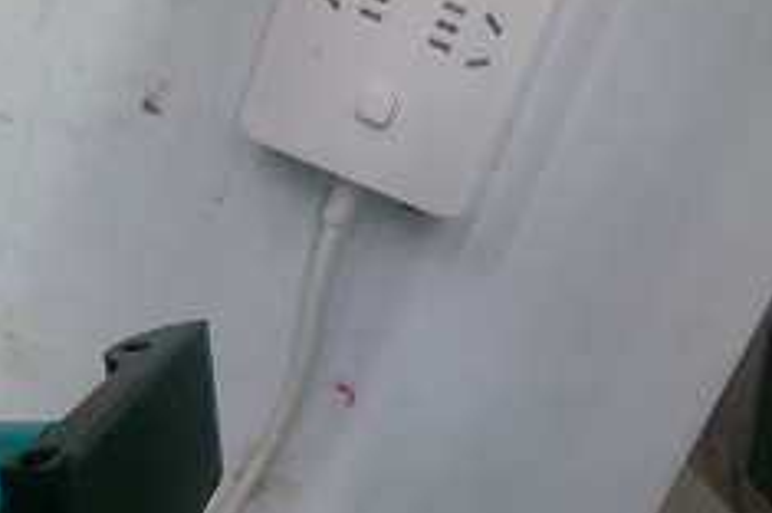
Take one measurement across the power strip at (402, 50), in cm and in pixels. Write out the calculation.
Real size ≈ 8.7 cm
Endpoints: (279, 3), (518, 95)
Apparent size = √((518 - 279)² + (95 - 3)²) = 256 px
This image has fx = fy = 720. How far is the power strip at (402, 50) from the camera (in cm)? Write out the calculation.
Distance from the camera = focal length · real size / apparent size = 720 · 8.7 / 256 = 24.5 cm
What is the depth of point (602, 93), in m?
0.276
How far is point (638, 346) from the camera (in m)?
0.298
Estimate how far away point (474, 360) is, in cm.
29.9
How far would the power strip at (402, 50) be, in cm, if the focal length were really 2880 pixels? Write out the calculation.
Distance from the camera = focal length · real size / apparent size = 2880 · 8.7 / 256 = 97.9 cm
